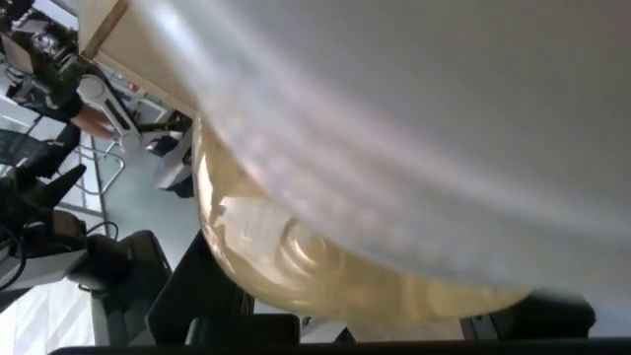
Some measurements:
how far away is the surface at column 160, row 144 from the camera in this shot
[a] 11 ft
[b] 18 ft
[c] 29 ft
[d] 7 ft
d
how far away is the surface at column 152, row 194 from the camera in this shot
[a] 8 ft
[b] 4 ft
a
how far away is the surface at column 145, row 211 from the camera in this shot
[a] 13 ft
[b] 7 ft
b
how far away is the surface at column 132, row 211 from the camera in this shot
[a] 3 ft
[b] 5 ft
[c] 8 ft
c
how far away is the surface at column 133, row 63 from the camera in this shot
2 ft
